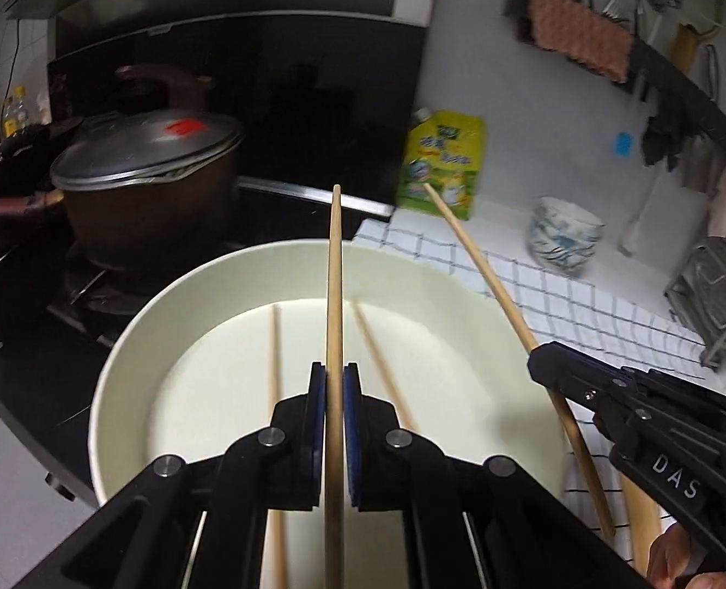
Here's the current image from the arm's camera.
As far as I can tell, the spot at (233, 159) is 261 mm from the camera.
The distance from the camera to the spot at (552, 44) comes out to 281 mm.
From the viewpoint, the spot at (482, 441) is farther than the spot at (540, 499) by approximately 168 mm.
